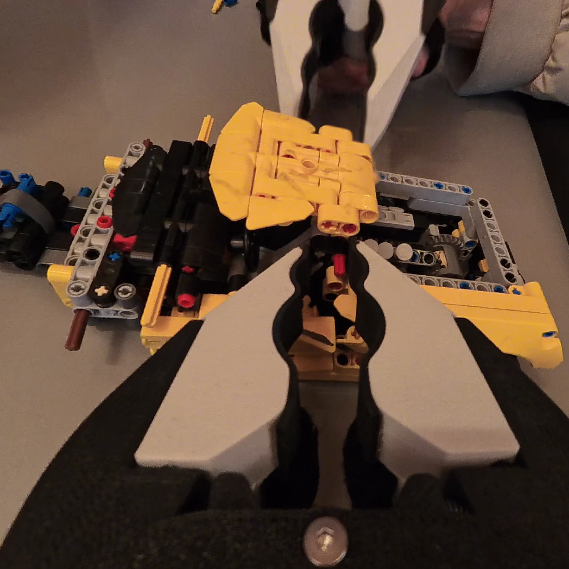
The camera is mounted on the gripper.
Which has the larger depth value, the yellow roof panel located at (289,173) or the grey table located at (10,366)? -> The grey table.
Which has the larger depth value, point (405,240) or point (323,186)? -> Point (405,240).
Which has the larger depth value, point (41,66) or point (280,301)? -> Point (41,66).
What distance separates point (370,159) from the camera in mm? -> 152 mm.
